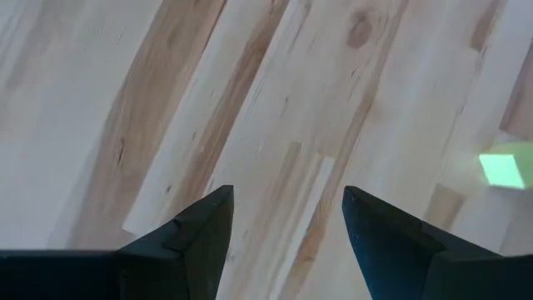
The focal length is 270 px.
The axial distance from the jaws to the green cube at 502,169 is 11.2 centimetres.
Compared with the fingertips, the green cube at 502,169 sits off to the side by 18.8 centimetres right.
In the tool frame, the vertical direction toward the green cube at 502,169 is down.
